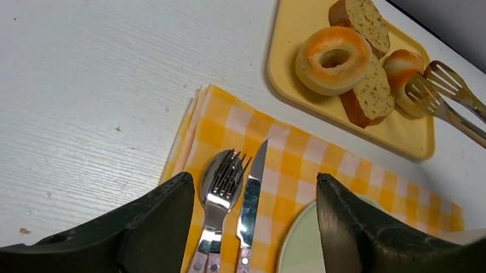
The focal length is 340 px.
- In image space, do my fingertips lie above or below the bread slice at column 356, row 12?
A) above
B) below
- B
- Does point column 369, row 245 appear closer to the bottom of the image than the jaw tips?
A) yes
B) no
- A
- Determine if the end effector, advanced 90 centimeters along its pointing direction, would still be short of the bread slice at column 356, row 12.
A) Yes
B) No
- B
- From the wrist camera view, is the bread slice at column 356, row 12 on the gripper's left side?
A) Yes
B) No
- B
